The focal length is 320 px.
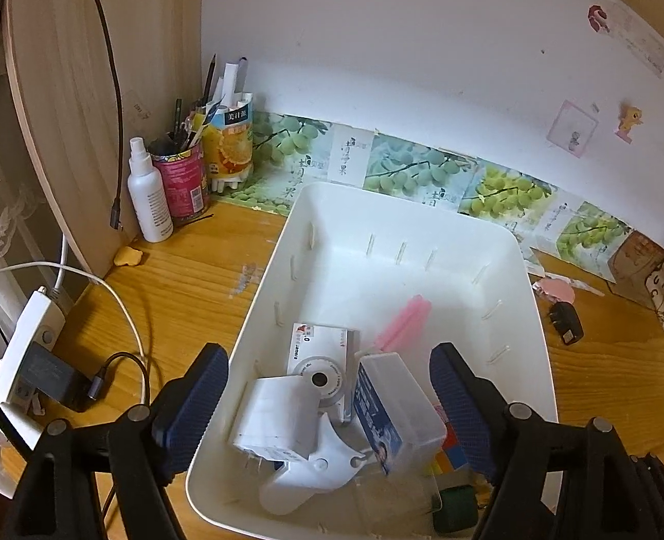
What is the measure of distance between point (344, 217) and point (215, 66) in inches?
11.79

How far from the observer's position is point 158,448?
0.06 metres

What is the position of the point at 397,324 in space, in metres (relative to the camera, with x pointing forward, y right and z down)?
(0.296, 0.063, 0.052)

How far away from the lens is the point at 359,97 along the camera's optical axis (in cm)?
37.8

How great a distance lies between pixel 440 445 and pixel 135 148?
0.38 metres

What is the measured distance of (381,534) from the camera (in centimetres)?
17.8

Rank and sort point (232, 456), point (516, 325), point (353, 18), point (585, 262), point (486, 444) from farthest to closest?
point (585, 262) → point (353, 18) → point (516, 325) → point (232, 456) → point (486, 444)

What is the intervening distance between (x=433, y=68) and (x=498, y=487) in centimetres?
42.2

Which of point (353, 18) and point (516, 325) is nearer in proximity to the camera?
point (516, 325)

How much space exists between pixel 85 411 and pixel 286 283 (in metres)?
0.24

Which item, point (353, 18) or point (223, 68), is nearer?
point (353, 18)

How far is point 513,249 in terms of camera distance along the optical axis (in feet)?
0.99

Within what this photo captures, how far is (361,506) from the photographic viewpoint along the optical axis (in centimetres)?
19.4

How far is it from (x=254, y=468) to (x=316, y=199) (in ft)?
0.87

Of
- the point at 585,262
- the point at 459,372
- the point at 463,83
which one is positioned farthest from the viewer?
the point at 585,262

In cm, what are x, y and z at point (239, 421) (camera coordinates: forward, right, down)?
(19.1, -6.2, 10.3)

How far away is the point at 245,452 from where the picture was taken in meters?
0.19

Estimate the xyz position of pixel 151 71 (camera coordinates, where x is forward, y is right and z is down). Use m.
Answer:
(0.272, -0.211, -0.233)

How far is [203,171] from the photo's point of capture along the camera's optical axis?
364 mm

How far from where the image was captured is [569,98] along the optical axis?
29.4 cm

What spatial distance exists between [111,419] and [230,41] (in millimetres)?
474

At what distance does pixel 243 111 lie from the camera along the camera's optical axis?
1.150 feet

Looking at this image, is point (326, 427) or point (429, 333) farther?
point (429, 333)
